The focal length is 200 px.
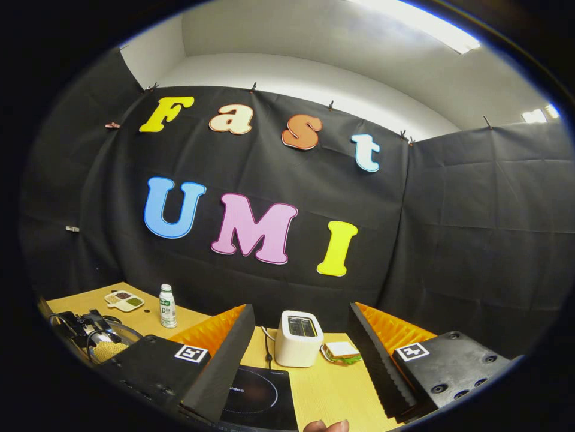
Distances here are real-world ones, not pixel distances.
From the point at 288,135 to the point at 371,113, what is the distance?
78.8 centimetres

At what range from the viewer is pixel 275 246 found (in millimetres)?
900

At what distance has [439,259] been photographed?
2.372 ft

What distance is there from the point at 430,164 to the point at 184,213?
1.470 meters

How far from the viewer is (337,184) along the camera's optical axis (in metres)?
0.983

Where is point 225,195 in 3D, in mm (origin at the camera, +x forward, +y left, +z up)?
(888, 298, 110)

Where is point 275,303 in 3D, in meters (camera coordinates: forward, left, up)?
(0.874, 0.068, -0.494)

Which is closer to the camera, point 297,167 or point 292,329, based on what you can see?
point 292,329

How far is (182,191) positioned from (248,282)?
606 millimetres

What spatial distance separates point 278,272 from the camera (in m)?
0.892

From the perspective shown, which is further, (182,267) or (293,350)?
(182,267)

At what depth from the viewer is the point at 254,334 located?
2.122 ft

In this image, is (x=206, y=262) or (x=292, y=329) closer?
(x=292, y=329)

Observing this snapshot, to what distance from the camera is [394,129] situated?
3.928 ft

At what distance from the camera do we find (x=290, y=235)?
91.7 centimetres

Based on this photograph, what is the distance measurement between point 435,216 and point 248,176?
3.379 ft

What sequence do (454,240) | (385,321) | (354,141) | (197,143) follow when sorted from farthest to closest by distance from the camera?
(354,141) → (197,143) → (454,240) → (385,321)

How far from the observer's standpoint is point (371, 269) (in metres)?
0.964

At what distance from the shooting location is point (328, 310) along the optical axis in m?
0.903

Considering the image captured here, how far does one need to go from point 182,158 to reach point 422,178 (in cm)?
141.7

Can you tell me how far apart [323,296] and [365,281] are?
0.259 m

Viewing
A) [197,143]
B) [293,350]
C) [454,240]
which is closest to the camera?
[293,350]

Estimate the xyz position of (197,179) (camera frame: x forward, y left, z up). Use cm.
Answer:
(87.6, 45.0, 21.0)
